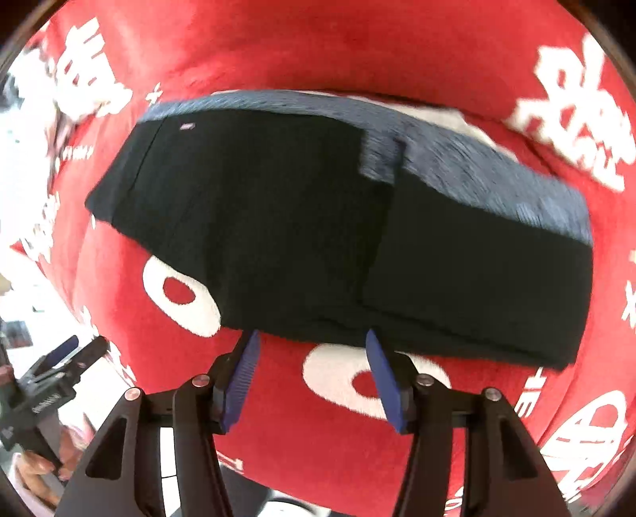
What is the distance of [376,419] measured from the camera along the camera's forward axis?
7.01 inches

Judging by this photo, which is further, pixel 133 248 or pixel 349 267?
pixel 133 248

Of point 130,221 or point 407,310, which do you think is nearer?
point 407,310

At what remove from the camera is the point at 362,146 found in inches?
6.85

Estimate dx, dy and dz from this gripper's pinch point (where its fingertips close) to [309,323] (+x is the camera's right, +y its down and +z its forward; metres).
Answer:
(-0.004, 0.003, 0.051)

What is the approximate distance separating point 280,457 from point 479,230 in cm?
27.5

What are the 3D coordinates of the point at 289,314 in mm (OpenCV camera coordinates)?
(-18, 33, 181)

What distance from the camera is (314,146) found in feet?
0.600

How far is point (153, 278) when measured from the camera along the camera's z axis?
0.224 meters

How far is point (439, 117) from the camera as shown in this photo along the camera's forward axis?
0.601 feet

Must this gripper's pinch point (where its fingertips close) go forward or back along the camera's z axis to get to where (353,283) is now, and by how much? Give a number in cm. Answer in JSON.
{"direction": "forward", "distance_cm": 4.3}

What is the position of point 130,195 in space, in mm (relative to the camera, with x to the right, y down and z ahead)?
(-227, -94, 232)

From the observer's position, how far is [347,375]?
0.606ft

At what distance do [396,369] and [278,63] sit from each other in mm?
292

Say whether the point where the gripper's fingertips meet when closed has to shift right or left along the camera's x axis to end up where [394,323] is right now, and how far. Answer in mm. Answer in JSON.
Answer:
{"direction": "right", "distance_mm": 57}

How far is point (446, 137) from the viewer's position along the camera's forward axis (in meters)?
0.159

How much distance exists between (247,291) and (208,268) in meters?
0.046

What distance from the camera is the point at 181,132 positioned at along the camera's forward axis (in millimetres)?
215

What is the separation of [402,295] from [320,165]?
0.117 metres

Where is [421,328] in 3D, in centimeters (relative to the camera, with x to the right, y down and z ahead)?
(7.9, 4.2, 16.2)

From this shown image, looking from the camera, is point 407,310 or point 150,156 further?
point 150,156

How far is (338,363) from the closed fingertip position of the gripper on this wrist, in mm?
71

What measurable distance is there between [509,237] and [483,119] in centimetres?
12.8

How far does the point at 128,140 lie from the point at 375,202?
1.166ft

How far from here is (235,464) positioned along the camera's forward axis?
0.210 metres
